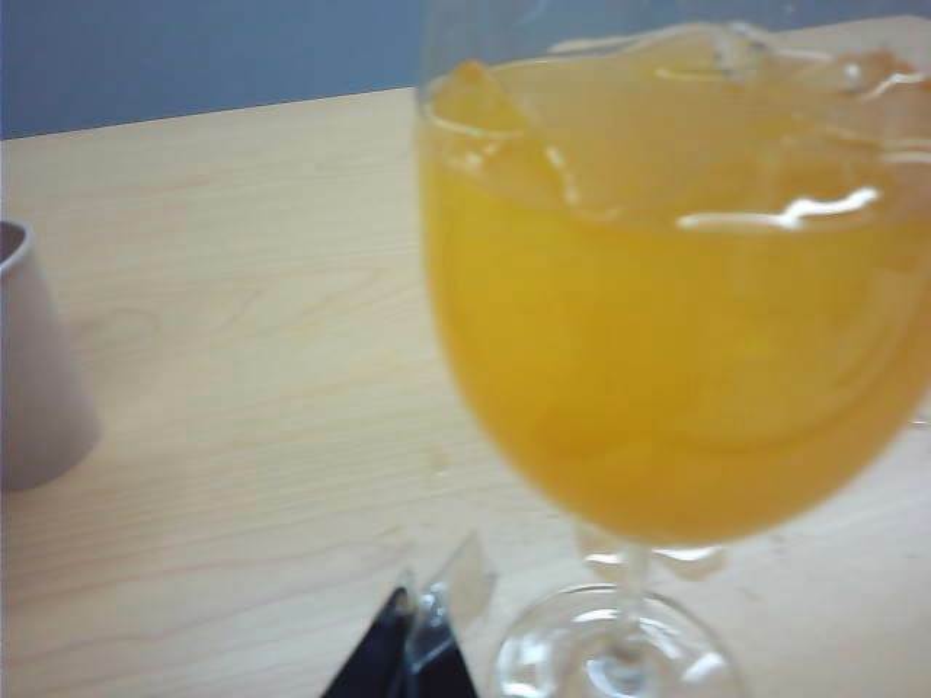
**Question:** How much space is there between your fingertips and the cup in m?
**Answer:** 0.239 m.

